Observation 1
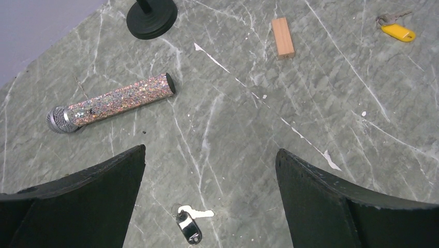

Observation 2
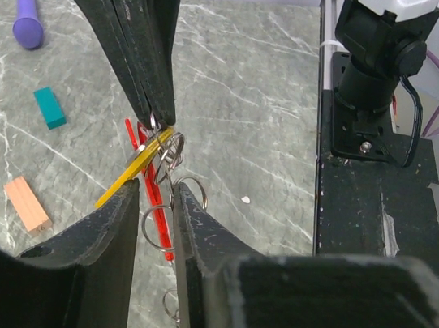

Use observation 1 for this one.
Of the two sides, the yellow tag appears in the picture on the right.
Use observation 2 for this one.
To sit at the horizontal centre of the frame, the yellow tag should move right.
